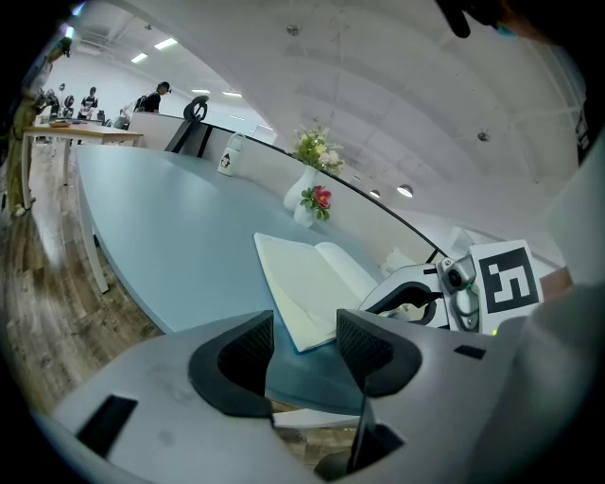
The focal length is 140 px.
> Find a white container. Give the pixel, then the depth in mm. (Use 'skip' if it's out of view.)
(227, 154), 569 mm
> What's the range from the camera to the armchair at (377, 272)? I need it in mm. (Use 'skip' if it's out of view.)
skip
